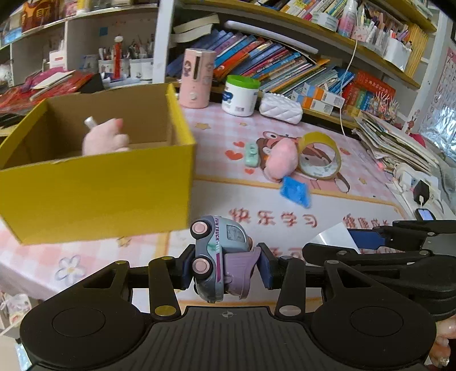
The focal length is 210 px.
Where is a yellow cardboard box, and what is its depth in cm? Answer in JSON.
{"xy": [57, 195], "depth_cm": 15.1}
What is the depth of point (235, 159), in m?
0.383
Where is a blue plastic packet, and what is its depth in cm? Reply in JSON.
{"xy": [293, 189], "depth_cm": 32.2}
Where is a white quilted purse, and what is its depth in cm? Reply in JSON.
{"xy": [276, 106], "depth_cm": 53.8}
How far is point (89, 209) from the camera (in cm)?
17.8
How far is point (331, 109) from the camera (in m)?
0.629
